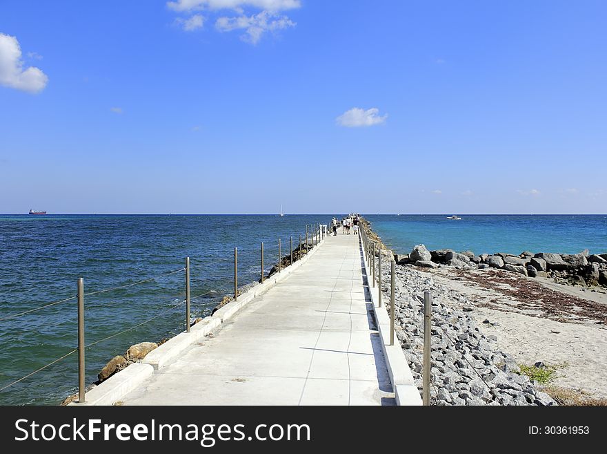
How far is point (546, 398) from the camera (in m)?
6.55
